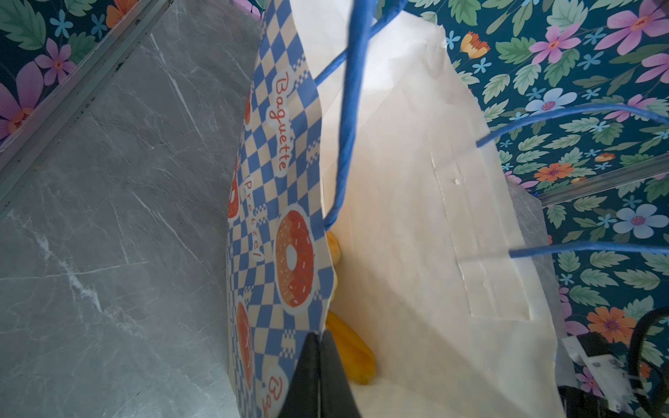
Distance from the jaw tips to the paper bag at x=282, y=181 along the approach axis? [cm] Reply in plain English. The paper bag at x=282, y=181: 4.9 cm.
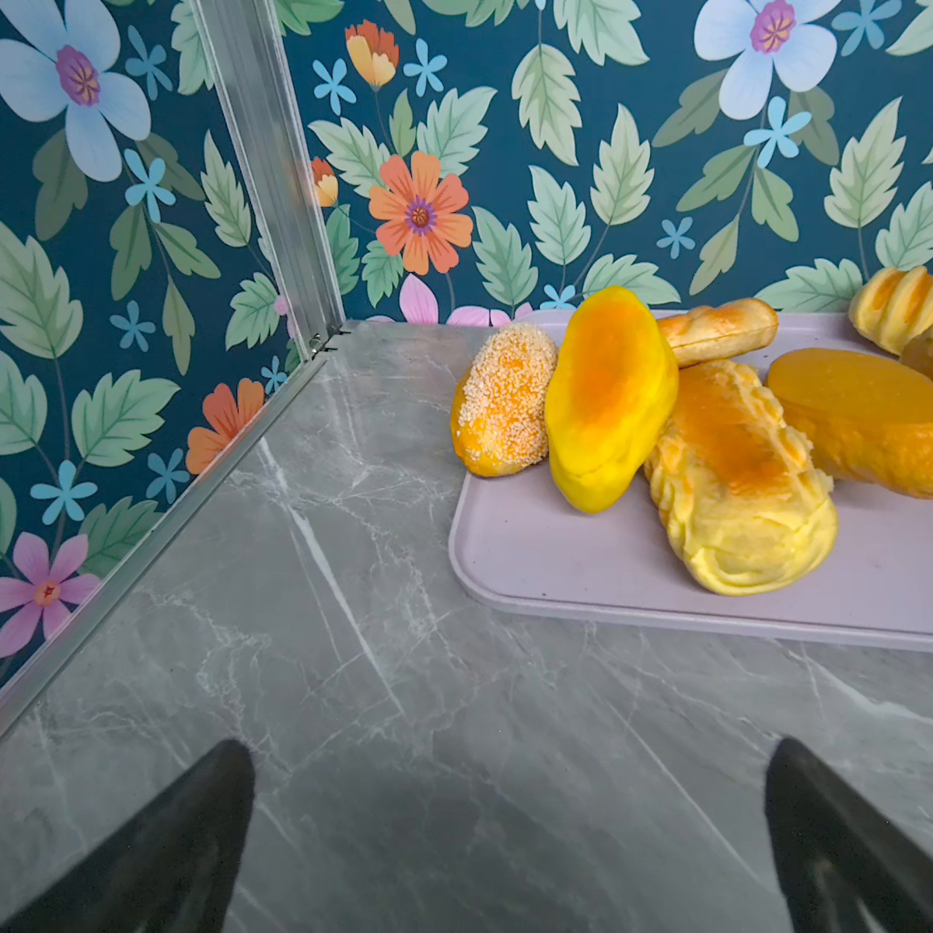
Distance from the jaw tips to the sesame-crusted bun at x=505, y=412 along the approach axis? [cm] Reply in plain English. The sesame-crusted bun at x=505, y=412: 20.4 cm.
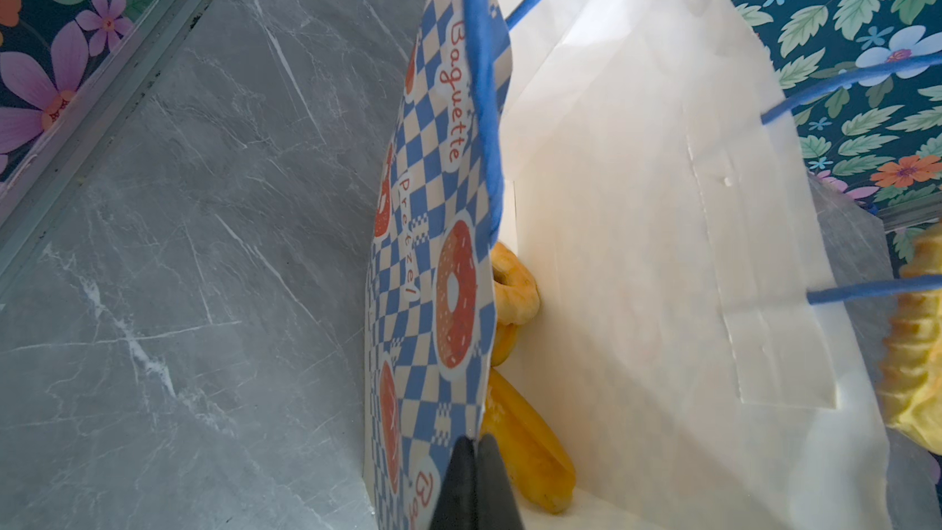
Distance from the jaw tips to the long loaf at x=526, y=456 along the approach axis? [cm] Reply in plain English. The long loaf at x=526, y=456: 10.4 cm.
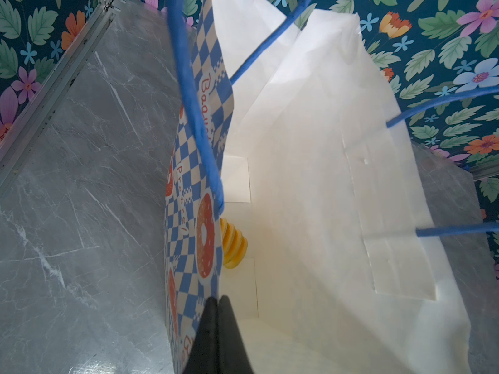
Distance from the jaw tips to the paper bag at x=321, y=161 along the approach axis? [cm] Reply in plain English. The paper bag: 15.4 cm.
